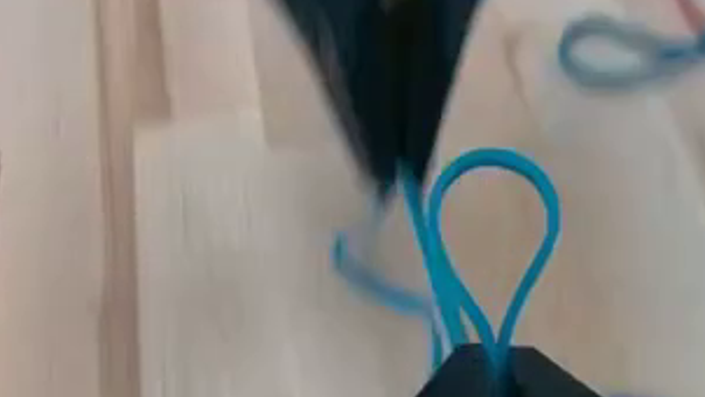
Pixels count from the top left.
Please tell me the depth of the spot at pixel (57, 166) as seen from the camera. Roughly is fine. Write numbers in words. Twenty-six centimetres
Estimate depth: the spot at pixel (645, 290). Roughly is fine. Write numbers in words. Twenty-one centimetres
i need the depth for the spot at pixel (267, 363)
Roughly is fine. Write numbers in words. Twenty-one centimetres
